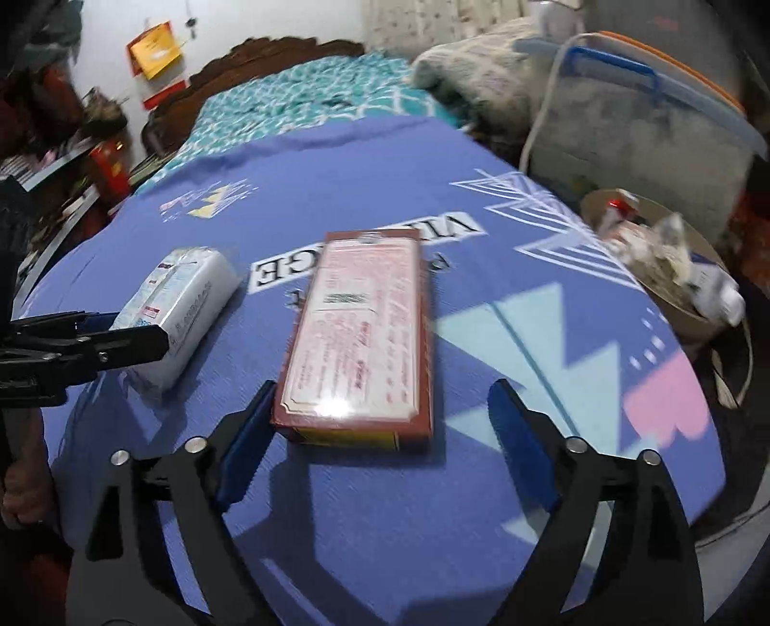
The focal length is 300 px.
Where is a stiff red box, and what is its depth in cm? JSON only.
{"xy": [361, 337], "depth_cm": 11.4}
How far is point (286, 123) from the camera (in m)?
0.758
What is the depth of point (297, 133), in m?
0.453
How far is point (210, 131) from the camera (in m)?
0.864
